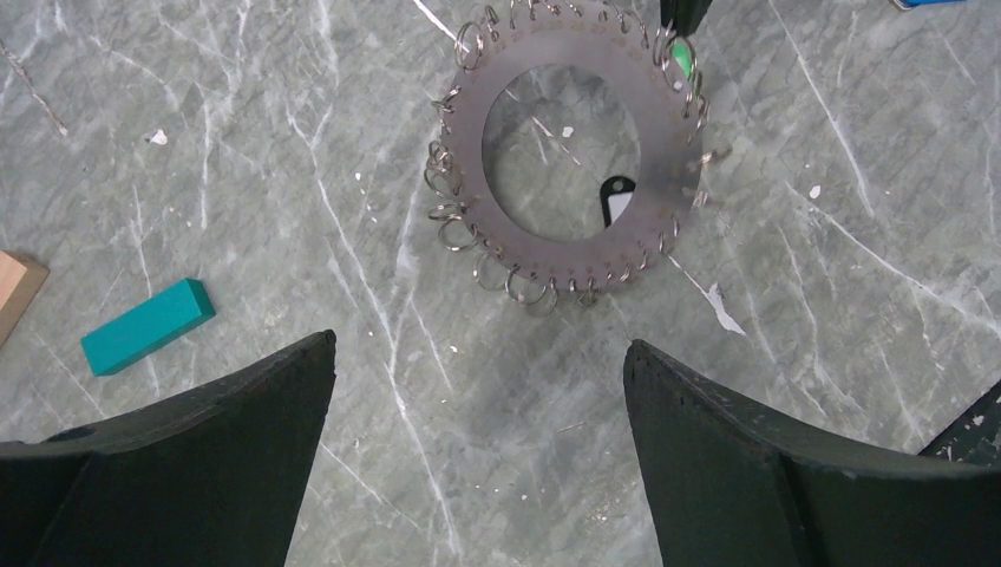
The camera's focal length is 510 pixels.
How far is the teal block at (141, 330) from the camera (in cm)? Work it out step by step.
Physical size ≈ 7.9 cm
Edges: (88, 361), (206, 293)
Apparent size = √((206 - 88)² + (361 - 293)²) = 136 px
Distance from the camera = focal length × physical size / apparent size = 510 × 7.9 / 136 = 29.6 cm
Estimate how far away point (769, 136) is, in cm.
28.9
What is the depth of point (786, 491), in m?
0.065
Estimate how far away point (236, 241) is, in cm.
31.2
